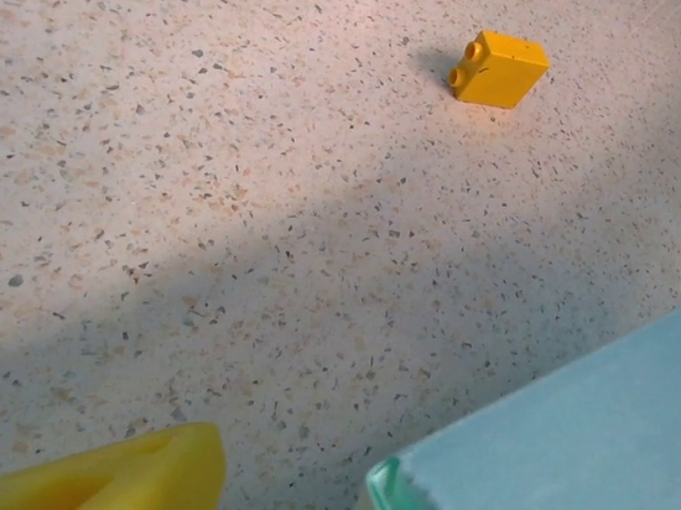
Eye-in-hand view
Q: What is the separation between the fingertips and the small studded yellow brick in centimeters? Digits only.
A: 19.9
